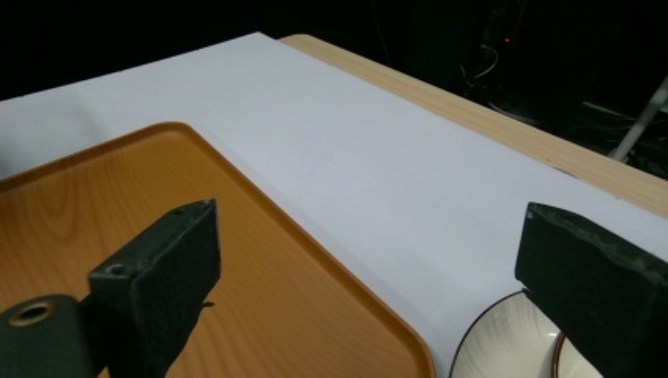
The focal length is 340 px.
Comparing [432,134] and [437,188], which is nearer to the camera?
[437,188]

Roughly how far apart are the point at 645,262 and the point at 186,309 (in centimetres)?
9.0

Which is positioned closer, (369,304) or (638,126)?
(369,304)

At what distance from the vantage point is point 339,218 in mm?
297

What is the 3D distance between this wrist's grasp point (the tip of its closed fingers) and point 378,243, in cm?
17.0

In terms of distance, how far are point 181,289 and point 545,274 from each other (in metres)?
0.08

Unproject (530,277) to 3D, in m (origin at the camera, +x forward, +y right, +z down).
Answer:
(0.086, 0.050, 0.023)

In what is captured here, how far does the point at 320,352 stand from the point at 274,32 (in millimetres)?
1051

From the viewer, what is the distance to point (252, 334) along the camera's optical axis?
219mm

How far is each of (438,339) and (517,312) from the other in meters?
0.05

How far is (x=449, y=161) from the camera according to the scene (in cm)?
35.0

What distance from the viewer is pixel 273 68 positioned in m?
0.53

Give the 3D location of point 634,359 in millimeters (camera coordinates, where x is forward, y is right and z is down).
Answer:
(61, 54, 31)

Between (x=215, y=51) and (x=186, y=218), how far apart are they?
0.59 meters

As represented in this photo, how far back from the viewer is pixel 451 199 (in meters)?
0.31

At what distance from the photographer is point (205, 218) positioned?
81mm

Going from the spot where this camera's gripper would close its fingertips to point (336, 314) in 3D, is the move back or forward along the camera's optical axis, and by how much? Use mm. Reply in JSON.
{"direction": "forward", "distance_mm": 116}

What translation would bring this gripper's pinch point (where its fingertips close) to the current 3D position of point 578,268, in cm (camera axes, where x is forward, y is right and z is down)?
(-4.0, 4.3, 1.0)

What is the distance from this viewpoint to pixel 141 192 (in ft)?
1.06

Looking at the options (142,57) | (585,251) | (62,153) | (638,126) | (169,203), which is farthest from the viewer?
(638,126)

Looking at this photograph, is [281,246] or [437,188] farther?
[437,188]

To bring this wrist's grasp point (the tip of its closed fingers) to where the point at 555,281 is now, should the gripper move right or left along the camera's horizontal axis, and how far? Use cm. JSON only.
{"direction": "right", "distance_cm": 4.2}

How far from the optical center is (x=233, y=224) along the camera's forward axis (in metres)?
0.29

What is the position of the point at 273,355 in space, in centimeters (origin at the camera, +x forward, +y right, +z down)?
(21.0, -3.7, 10.2)

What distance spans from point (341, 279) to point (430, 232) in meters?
0.09

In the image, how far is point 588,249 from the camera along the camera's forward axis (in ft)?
0.23

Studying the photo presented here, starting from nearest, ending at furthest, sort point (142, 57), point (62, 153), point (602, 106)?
point (62, 153)
point (142, 57)
point (602, 106)
